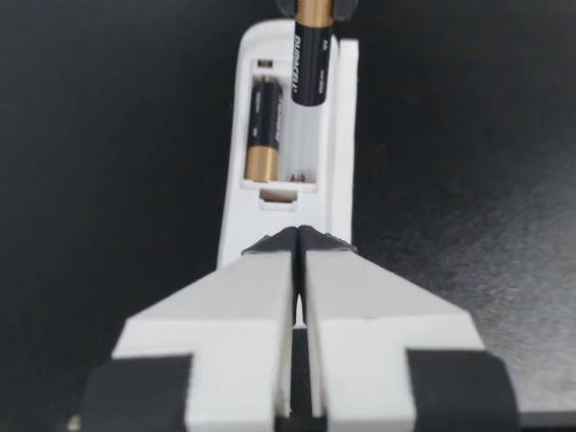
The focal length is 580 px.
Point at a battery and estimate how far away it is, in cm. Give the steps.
Position in the image: (266, 90)
Edges: (249, 128), (279, 130)
Apparent span = √((279 - 249)² + (130 - 128)²) = 30 px
Actual span ≈ 1.2 cm
Depth = focal length × actual span / apparent span = 580 × 1.2 / 30 = 23.2 cm
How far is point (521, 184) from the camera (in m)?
0.262
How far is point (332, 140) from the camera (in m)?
0.256
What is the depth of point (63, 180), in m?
0.261
